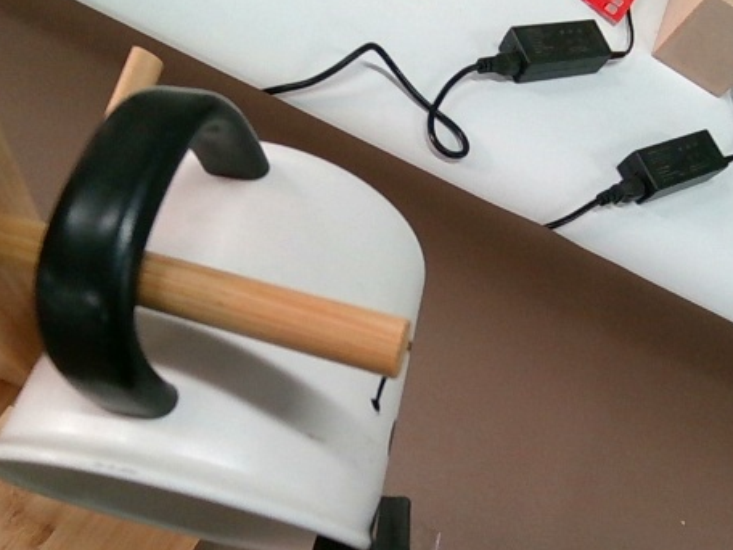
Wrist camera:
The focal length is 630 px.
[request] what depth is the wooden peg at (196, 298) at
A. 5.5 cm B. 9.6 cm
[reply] B. 9.6 cm
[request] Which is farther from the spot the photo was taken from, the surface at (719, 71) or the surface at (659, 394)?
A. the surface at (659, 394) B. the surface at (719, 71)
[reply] B. the surface at (719, 71)
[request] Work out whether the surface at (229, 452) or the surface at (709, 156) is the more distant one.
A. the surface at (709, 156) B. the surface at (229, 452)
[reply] A. the surface at (709, 156)
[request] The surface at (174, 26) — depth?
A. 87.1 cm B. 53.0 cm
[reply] B. 53.0 cm
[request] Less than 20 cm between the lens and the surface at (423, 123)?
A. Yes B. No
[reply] B. No
